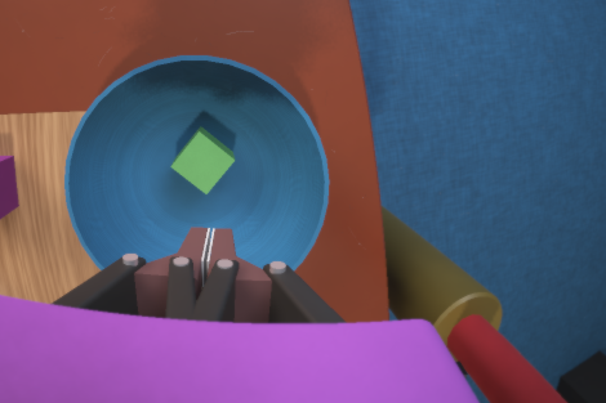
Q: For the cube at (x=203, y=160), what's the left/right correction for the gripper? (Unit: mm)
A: left 15 mm
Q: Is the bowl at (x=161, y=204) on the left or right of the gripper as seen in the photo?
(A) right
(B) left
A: (B)
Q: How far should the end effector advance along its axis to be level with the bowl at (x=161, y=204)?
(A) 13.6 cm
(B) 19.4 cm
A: (A)
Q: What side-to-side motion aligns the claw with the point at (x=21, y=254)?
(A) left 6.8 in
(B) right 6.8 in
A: (A)
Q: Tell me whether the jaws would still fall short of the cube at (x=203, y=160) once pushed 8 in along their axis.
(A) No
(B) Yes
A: (A)
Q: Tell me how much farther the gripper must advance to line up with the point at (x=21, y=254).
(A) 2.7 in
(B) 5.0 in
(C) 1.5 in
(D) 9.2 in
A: (B)
